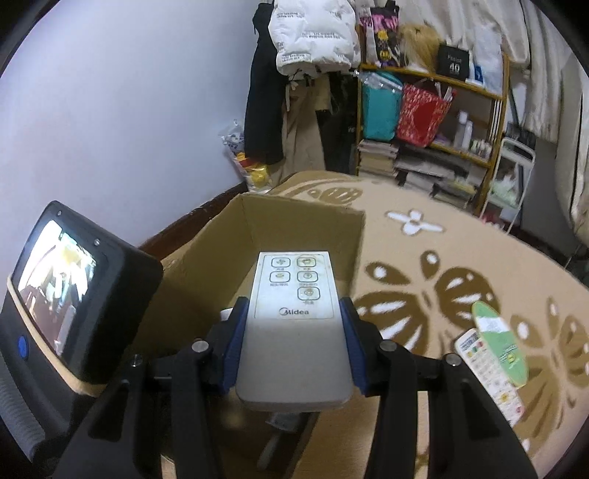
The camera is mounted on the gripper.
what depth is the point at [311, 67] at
I'd say 71.7 centimeters.
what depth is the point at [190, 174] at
I'd say 101.8 centimeters.
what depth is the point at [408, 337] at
I'd say 21.8 centimeters.
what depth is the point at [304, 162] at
I'd say 110.0 centimeters.
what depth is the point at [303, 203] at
I'd say 23.0 centimeters.
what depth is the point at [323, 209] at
I'd say 22.5 centimeters.
